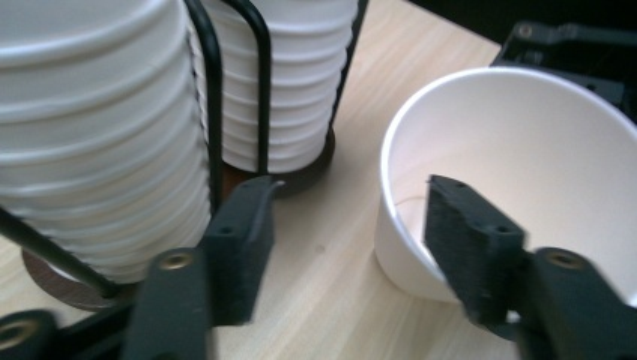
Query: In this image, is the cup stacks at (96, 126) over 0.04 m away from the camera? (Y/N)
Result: Y
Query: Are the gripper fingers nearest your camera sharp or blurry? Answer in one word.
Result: Blurry
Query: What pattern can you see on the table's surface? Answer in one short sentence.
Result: It has a light wood-grain pattern.
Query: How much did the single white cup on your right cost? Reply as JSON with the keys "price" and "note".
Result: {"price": null, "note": "The price can't be told from the photo."}
